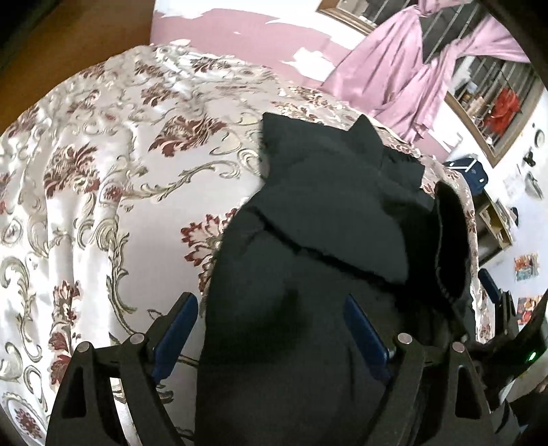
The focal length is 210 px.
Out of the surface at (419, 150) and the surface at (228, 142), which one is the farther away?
surface at (419, 150)
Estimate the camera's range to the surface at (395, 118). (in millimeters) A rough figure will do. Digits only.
881
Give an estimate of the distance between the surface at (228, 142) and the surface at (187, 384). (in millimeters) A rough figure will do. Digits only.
269
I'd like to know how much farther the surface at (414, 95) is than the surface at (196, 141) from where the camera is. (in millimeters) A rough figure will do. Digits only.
432
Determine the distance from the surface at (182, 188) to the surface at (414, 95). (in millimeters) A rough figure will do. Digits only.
1246
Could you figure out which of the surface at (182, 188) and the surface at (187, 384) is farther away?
surface at (182, 188)
